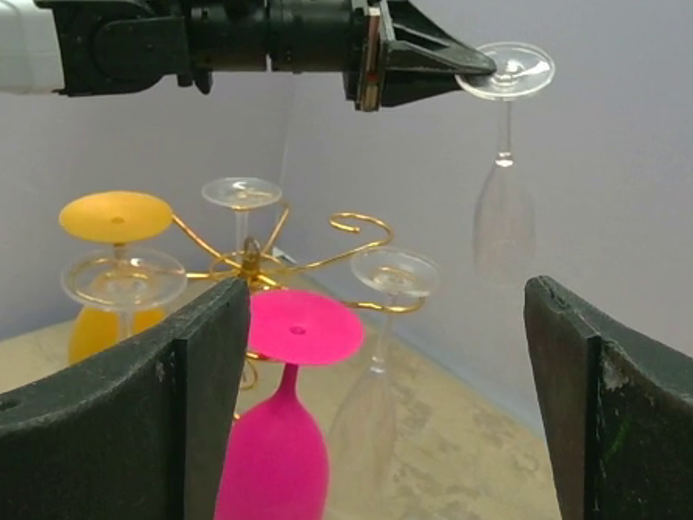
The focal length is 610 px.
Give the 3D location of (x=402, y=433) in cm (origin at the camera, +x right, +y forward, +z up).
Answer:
(7.2, 78.5, -21.9)

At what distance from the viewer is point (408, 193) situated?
3.023ft

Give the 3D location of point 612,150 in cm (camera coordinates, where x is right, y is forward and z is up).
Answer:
(31.1, 68.7, 12.8)

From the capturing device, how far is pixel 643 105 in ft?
2.13

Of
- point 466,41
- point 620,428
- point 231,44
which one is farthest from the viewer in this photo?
point 466,41

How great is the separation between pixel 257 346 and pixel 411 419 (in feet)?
1.69

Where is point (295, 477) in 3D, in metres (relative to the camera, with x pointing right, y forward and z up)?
(-0.030, 0.379, -0.130)

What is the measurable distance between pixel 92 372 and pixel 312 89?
96.7cm

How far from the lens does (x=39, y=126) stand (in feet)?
2.59

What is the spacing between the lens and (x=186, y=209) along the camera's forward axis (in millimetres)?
1003

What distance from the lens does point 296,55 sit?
0.41 meters

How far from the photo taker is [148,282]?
1.201 ft

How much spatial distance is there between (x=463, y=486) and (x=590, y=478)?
671 mm

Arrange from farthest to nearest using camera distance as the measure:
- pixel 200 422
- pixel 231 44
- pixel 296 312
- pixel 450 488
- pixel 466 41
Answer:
pixel 466 41 → pixel 450 488 → pixel 231 44 → pixel 296 312 → pixel 200 422

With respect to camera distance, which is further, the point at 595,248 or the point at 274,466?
the point at 595,248

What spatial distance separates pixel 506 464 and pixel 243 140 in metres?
0.64

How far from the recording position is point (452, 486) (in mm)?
721

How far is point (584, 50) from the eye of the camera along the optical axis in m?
0.68

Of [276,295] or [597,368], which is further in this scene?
[276,295]

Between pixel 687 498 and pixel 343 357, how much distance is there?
0.28m

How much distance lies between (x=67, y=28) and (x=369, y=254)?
0.24 metres

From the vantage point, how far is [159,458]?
9.6cm

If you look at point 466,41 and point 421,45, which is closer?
point 421,45
